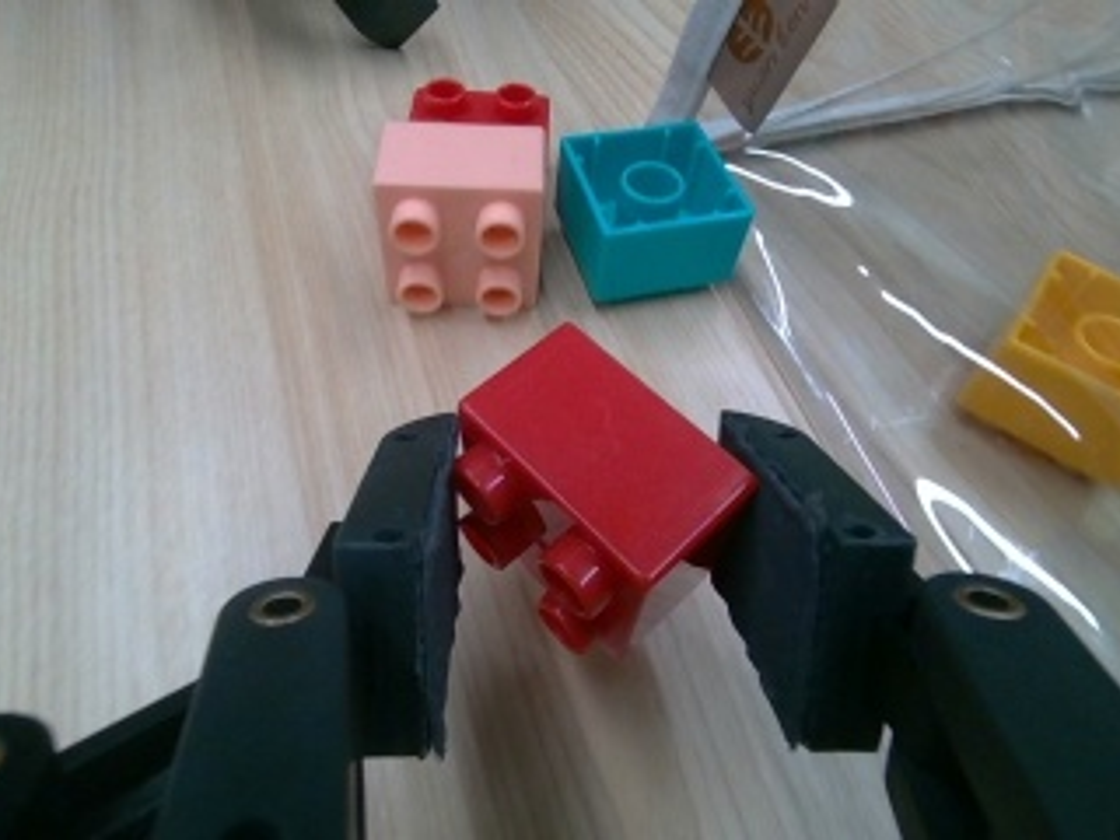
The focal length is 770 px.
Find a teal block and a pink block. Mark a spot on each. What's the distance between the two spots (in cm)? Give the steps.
Teal block: pixel (656, 208), depth ~ 15.4 cm
Pink block: pixel (460, 211), depth ~ 14.1 cm
Offset across the image ~ 3.9 cm
Depth offset = 15.4 - 14.1 = 1.3 cm
Straight-line distance = sqrt(offset across the image**2 + depth offset**2) = sqrt(3.9**2 + 1.3**2) = 4.1 cm
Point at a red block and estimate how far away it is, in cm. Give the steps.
Location: (596, 477)
Opposite edges: (491, 379), (671, 574)
Apparent span = sqrt((671 - 491)**2 + (574 - 379)**2) = 265 px
Actual span ~ 2.7 cm
Distance from the camera = focal length * actual span / apparent span = 770 * 2.7 / 265 = 7.8 cm
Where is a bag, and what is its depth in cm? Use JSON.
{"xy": [908, 334], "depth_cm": 16.4}
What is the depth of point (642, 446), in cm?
7.6
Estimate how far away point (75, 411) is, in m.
0.144
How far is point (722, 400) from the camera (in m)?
0.152
